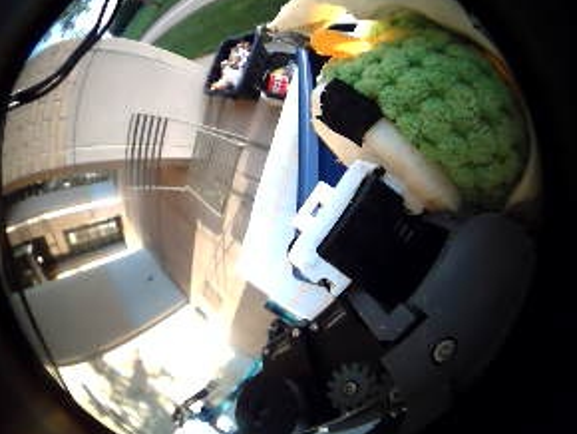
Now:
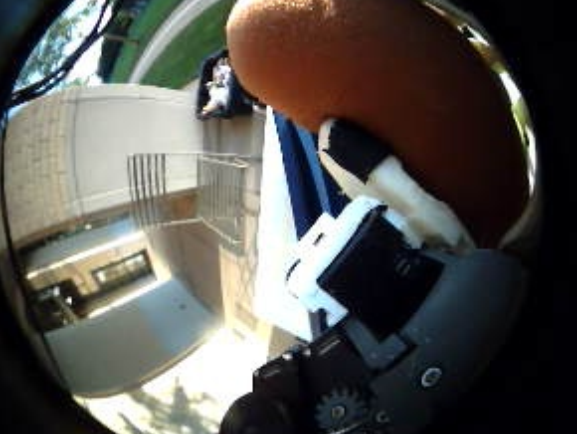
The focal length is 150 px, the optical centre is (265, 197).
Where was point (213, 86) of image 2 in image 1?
[228, 66]
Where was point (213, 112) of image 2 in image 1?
[222, 90]
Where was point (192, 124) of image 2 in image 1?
[198, 96]
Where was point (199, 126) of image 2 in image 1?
[205, 100]
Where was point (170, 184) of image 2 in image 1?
[166, 149]
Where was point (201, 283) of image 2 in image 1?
[173, 257]
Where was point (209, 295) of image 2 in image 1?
[178, 270]
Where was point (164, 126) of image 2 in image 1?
[171, 92]
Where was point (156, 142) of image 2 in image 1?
[161, 106]
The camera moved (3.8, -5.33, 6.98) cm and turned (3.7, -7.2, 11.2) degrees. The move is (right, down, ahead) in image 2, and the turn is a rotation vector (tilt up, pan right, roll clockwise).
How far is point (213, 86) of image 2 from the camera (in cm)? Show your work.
In image 1: (228, 66)
Lens distortion: too large to triangulate
Depth by eye ≈ 94.6 cm
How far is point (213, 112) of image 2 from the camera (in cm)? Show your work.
In image 1: (222, 90)
Lens distortion: too large to triangulate
Depth by eye ≈ 98.2 cm
